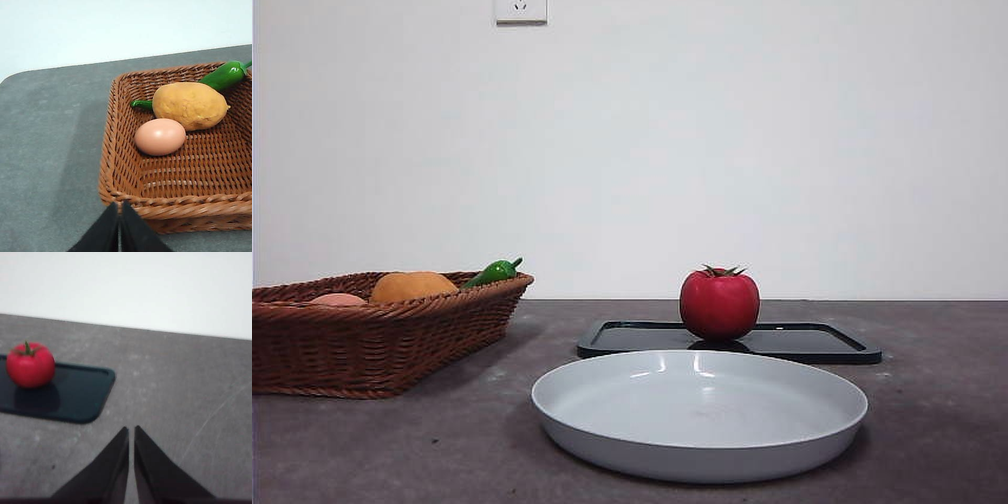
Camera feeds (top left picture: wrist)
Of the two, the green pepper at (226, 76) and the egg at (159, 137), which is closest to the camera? the egg
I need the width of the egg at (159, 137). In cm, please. 4.3 cm
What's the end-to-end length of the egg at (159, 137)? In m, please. 0.060 m
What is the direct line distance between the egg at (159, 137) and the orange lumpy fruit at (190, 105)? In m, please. 0.058 m
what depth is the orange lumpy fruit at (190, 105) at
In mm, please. 326 mm
